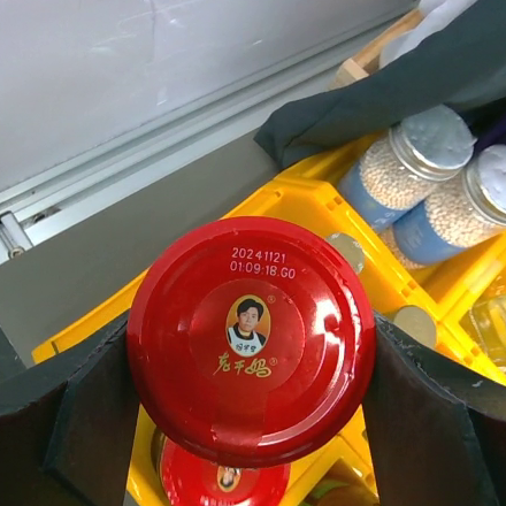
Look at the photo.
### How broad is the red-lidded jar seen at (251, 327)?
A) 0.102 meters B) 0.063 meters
B)

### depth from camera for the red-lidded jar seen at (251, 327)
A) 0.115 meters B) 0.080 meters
A)

